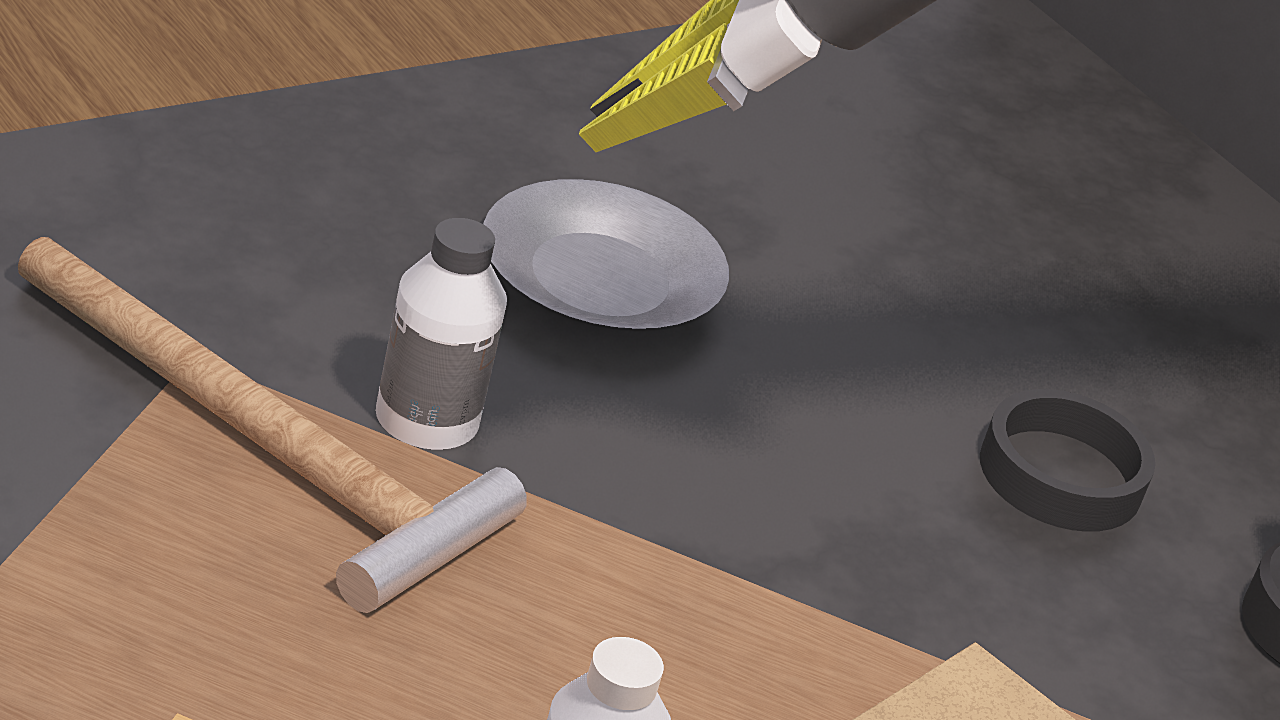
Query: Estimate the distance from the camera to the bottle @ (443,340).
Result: About 4.4 feet.
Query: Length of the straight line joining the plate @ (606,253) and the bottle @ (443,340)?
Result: About 0.7 feet.
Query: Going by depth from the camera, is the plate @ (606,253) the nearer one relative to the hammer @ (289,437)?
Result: Nope.
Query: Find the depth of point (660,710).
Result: About 3.7 feet.
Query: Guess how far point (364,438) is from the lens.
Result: About 4.5 feet.
